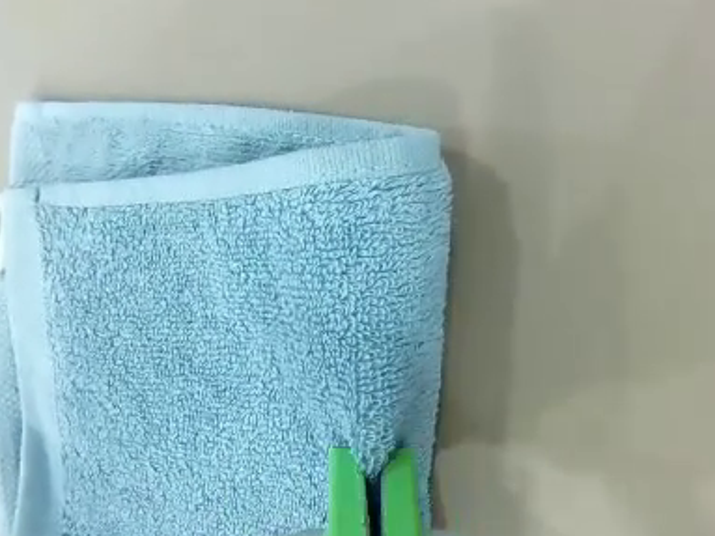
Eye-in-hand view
<question>I'd like to know the distance between the spot at pixel (376, 0) and the pale blue-grey terry towel located at (219, 361).</question>
<answer>10.0 centimeters</answer>
<question>how far between the spot at pixel (676, 36) and the spot at pixel (462, 292)</question>
<answer>7.7 centimeters</answer>
<question>depth of the pale blue-grey terry towel located at (219, 361)</question>
<answer>17.3 centimeters</answer>
<question>The spot at pixel (462, 292) or the spot at pixel (140, 43): which one is nearer the camera?</question>
<answer>the spot at pixel (462, 292)</answer>
<question>Say the depth of the spot at pixel (204, 297).</question>
<answer>17.2 centimeters</answer>
<question>how far away is the spot at pixel (301, 512) from the spot at pixel (284, 71)</question>
<answer>11.5 centimeters</answer>
